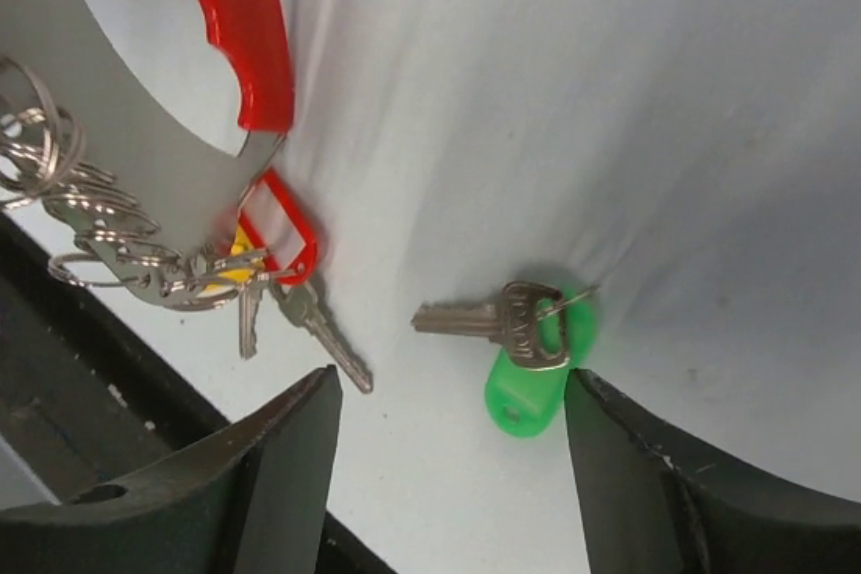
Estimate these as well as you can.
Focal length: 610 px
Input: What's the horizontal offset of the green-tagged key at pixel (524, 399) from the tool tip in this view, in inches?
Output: right 0.8
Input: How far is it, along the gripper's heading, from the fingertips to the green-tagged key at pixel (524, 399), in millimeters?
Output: 10
